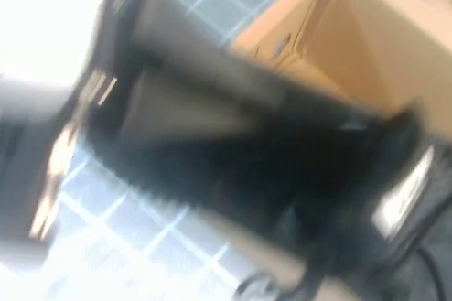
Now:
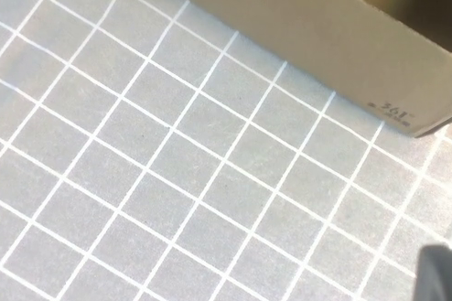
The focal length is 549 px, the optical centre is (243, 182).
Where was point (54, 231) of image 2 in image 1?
out of view
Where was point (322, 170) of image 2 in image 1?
out of view
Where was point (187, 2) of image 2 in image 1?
[226, 246]
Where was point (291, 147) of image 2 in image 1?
out of view
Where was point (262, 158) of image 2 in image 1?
out of view
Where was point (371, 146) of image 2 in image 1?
out of view
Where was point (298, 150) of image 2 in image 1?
out of view
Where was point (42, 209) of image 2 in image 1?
out of view
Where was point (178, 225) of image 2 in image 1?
out of view
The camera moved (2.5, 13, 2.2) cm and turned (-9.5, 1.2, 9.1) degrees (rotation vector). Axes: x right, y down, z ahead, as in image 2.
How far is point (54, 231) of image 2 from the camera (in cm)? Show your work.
Same point in image 1: out of view, so can't triangulate
Estimated depth ~ 41.0 cm
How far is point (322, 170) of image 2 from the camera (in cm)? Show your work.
Same point in image 1: out of view, so can't triangulate
Estimated depth ~ 44.7 cm
